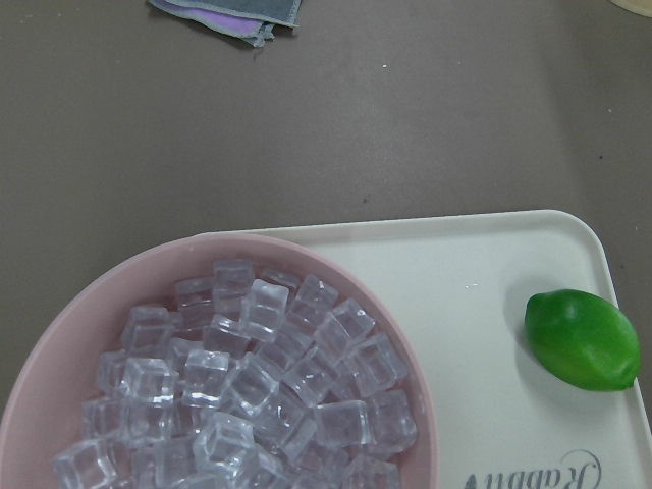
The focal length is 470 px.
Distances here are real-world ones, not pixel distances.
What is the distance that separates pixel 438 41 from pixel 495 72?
55 millimetres

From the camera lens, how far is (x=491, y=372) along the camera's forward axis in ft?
1.03

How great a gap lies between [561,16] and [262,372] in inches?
15.28

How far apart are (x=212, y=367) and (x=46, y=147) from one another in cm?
25.0

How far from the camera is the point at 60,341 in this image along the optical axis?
232mm

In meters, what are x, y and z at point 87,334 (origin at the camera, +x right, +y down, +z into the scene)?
(-0.125, 0.048, 0.246)

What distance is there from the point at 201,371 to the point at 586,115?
0.35 metres

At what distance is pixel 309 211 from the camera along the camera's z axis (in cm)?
35.5

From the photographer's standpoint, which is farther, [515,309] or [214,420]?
[515,309]

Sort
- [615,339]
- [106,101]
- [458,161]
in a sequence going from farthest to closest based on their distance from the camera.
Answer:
[106,101] → [458,161] → [615,339]

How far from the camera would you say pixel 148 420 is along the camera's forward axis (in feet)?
0.83

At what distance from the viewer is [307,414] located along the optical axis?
246 millimetres

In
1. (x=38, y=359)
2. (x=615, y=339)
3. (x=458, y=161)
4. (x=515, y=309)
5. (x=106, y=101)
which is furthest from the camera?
(x=106, y=101)

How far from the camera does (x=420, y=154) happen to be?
36.7cm

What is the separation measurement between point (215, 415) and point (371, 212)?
18.1cm

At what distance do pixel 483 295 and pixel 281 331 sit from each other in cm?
15.5

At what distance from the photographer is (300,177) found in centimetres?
36.3

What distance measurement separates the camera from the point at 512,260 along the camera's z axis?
337 mm

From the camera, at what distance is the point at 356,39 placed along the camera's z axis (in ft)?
1.32

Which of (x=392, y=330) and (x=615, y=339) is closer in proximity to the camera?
(x=392, y=330)

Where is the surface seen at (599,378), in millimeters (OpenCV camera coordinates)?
(160, 80, 276)

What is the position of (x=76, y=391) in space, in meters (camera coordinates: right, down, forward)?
(-0.135, 0.080, 0.253)
